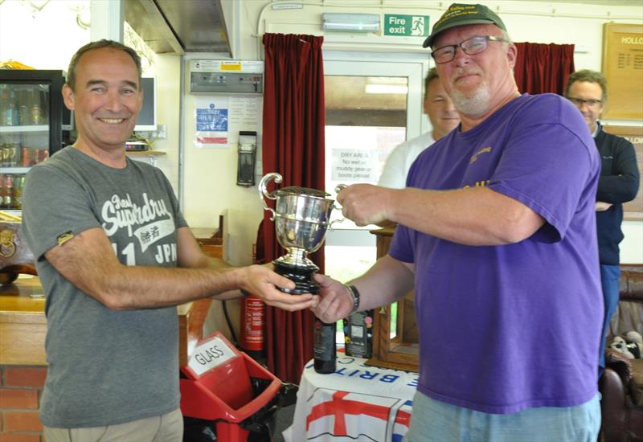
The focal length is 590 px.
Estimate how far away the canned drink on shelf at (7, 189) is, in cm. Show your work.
Edge pixels: (6, 175), (6, 208)
Real size ≈ 22.0 cm
Size in the image = 208 - 175 = 33 px
Depth = focal length * real size / size in the image = 590 * 22.0 / 33 = 393.3 cm
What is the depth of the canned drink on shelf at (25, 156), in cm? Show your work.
Edge pixels: (26, 147), (26, 166)
Real size ≈ 13.0 cm
Size in the image = 166 - 147 = 19 px
Depth = focal length * real size / size in the image = 590 * 13.0 / 19 = 403.7 cm
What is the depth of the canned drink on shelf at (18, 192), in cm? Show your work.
Edge pixels: (19, 175), (15, 209)
Real size ≈ 22.5 cm
Size in the image = sqrt((19 - 15)^2 + (209 - 175)^2) = 34 px
Depth = focal length * real size / size in the image = 590 * 22.5 / 34 = 390.4 cm
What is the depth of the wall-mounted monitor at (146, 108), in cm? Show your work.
Edge pixels: (145, 77), (145, 131)
Real size ≈ 39.3 cm
Size in the image = 131 - 77 = 54 px
Depth = focal length * real size / size in the image = 590 * 39.3 / 54 = 429.4 cm
